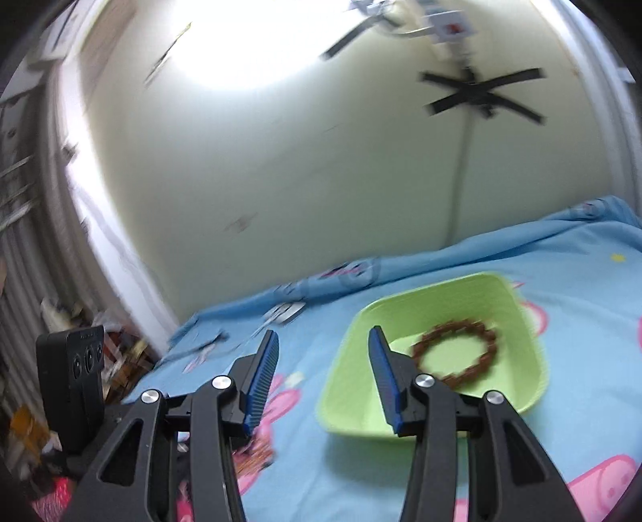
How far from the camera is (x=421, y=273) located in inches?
14.09

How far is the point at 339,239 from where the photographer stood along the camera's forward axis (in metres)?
0.437

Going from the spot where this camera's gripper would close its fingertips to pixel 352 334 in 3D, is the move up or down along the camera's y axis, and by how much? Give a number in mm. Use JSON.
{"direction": "down", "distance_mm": 27}

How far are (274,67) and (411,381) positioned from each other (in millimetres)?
473

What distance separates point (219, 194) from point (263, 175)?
0.123 metres

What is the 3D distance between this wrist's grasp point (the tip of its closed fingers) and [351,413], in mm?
109

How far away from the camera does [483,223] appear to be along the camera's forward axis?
0.328m

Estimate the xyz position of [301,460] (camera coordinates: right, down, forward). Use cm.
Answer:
(-2.0, 17.5, 18.2)

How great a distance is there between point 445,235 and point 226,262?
1.568 ft

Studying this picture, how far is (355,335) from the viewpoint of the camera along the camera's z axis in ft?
0.833

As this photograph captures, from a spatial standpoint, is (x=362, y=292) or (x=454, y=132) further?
(x=362, y=292)

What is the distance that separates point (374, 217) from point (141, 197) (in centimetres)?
67.7

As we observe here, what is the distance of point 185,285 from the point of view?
0.681 metres

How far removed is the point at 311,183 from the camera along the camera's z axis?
1.320 ft

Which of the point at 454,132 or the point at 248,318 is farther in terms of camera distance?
the point at 248,318

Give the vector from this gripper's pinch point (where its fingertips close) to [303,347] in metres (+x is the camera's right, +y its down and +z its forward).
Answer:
(-0.032, 0.076, 0.235)

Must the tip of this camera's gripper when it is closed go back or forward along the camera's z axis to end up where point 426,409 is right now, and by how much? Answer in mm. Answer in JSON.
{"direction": "back", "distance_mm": 66}

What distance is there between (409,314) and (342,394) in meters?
0.124

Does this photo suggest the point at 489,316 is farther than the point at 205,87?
No

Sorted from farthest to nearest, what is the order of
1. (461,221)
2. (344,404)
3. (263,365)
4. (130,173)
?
(130,173) > (461,221) > (344,404) > (263,365)

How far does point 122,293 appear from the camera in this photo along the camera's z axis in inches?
26.07

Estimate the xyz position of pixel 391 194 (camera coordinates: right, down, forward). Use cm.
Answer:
(10.8, -12.5, 36.7)

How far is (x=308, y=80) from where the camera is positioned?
31.0cm

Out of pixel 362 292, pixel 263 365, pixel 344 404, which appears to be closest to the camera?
pixel 263 365

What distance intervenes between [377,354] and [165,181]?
0.655m

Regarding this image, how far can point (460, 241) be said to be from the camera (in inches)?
14.09

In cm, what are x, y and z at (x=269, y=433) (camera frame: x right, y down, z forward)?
(-6.0, 17.9, 22.9)
